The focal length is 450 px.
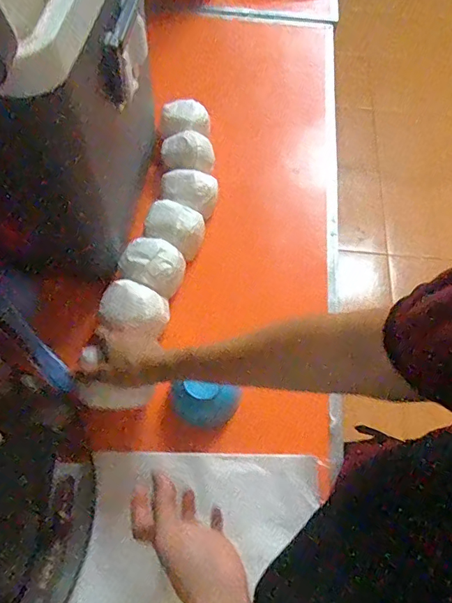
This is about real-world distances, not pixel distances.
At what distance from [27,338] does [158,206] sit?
0.829ft

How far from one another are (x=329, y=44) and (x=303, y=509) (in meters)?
0.893

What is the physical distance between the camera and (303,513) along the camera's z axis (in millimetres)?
497

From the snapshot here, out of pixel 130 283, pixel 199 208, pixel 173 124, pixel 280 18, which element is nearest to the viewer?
pixel 130 283

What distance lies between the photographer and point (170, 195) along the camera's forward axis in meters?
0.665

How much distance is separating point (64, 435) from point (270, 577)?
0.953ft

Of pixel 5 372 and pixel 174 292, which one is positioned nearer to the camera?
pixel 5 372

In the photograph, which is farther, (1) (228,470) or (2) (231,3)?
(2) (231,3)

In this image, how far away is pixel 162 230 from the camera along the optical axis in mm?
618

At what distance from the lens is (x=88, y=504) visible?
1.622ft

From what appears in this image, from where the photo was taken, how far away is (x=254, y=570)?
47.3cm

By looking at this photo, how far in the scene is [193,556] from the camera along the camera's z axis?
0.345 meters

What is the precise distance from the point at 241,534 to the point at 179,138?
1.830 feet

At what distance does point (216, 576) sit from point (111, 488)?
21.2 cm

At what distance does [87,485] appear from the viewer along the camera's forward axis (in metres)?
0.504

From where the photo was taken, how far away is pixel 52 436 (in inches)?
20.31

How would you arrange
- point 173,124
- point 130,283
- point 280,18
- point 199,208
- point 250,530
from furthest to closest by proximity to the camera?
point 280,18, point 173,124, point 199,208, point 130,283, point 250,530

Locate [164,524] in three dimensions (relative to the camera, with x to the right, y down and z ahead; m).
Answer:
(-0.049, 0.176, 0.355)

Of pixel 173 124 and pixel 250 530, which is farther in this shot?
pixel 173 124

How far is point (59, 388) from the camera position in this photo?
544 millimetres

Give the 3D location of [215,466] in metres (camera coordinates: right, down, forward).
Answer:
(-0.013, 0.192, 0.524)

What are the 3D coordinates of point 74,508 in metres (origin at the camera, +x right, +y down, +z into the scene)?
(-0.164, 0.224, 0.489)

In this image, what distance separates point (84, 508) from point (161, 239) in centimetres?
34.2
